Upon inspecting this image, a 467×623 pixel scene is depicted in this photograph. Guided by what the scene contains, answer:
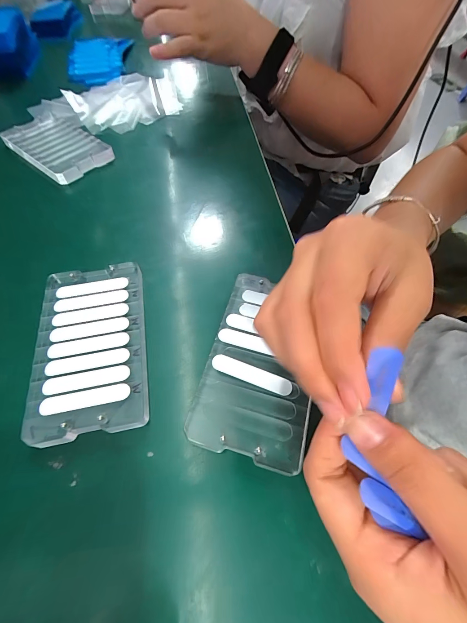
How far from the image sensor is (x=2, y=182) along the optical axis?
297mm

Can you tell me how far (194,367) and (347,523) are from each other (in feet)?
0.389

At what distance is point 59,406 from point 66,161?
25.9 cm

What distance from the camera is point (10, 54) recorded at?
1.307 ft

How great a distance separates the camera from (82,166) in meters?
0.296

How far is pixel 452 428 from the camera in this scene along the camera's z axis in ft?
0.749

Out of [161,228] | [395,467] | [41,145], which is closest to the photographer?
[395,467]

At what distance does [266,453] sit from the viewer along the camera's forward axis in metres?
0.154

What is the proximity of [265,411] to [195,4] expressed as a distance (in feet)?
1.348

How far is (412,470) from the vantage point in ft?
0.322

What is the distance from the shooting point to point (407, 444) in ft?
0.341

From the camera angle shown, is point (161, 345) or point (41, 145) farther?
point (41, 145)

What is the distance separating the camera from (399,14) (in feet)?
1.034

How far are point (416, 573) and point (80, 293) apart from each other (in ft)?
0.764

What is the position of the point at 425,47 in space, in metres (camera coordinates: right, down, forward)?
(0.216, -0.296, 0.317)

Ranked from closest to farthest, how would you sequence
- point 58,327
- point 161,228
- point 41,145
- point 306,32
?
point 58,327, point 161,228, point 41,145, point 306,32

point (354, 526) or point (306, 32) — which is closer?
point (354, 526)

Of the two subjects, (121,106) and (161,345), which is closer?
(161,345)

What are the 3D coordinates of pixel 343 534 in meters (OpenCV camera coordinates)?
(0.041, 0.083, 0.105)

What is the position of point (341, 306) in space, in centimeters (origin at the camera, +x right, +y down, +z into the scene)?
(4.1, -0.2, 10.8)

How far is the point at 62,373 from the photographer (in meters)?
0.178

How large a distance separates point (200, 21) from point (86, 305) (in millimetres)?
341

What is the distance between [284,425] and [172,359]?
0.086 metres
